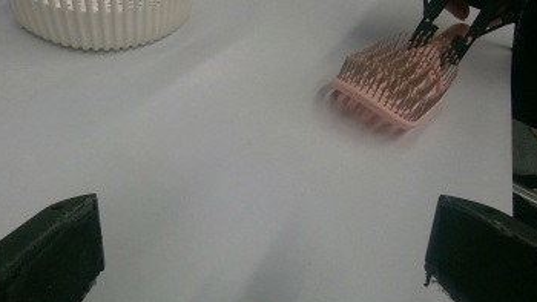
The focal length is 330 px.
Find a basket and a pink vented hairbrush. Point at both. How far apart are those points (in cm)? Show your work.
Basket: pixel (89, 25), depth ≈ 22.7 cm
Pink vented hairbrush: pixel (393, 80), depth ≈ 26.7 cm
Gap across the image ≈ 22.9 cm
Depth gap = 26.7 - 22.7 = 4.0 cm
Distance = √(gap across the image² + depth gap²) = √(22.9² + 4.0²) = 23.2 cm
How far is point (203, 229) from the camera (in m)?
0.18
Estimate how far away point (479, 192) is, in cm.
23.2
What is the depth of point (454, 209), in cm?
7.8
